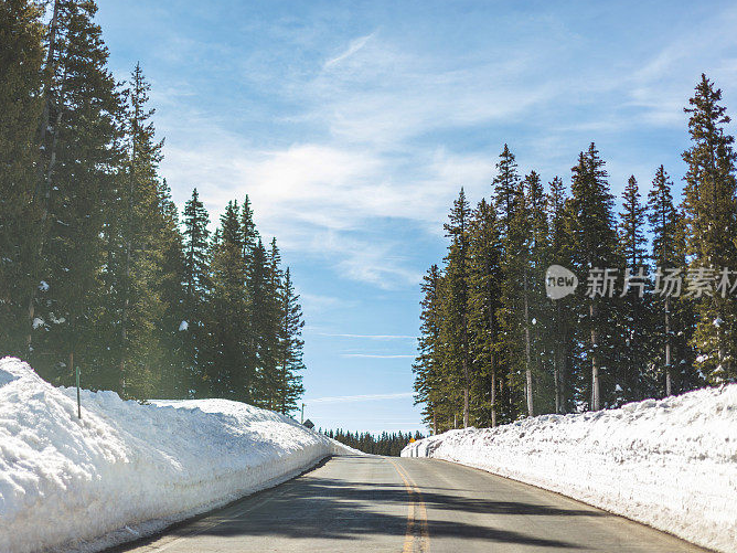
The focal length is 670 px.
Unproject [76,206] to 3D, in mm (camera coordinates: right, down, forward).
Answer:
(-13838, -3294, 31286)

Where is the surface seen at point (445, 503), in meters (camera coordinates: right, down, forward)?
(1.75, 5.19, 15.25)

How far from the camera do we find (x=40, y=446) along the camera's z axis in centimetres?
1017

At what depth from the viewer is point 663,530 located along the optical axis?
11092mm

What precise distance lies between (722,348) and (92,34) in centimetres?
3946

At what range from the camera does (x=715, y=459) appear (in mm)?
10493

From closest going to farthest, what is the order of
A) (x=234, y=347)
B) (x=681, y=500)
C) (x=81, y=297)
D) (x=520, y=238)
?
(x=681, y=500) < (x=81, y=297) < (x=520, y=238) < (x=234, y=347)

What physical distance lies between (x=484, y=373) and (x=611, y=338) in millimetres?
11197

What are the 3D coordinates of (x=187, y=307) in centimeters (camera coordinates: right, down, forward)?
(-1586, 270, 5784)

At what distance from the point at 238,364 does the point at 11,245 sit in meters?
33.1

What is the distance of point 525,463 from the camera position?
22899 mm

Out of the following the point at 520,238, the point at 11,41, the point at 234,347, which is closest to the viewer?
the point at 11,41

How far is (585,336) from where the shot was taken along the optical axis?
161 feet

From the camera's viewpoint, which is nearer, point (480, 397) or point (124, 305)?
point (124, 305)

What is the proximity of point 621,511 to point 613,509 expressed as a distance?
48cm

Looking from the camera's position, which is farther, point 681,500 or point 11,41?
point 11,41

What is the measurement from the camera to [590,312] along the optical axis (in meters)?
48.6

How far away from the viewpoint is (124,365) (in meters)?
37.3

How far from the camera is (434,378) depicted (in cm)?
7597

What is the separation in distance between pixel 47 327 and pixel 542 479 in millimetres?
21954

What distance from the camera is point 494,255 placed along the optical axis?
177ft

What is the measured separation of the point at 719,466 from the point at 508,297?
4023cm
